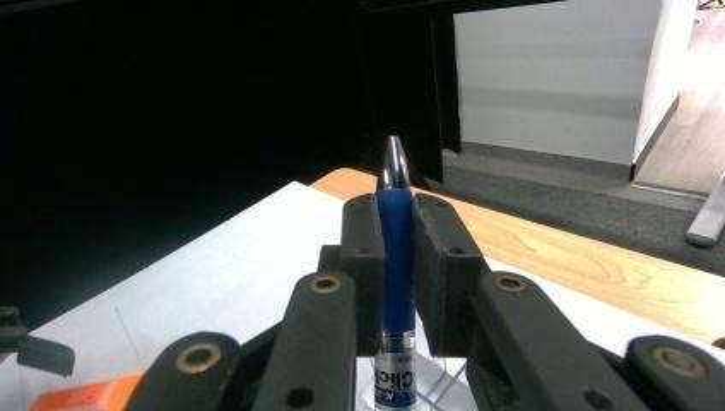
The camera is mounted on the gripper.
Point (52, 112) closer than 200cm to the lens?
yep
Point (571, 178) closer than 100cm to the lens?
nope
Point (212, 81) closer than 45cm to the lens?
nope
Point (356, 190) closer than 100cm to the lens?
yep
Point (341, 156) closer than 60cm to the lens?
nope
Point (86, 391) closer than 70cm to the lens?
yep
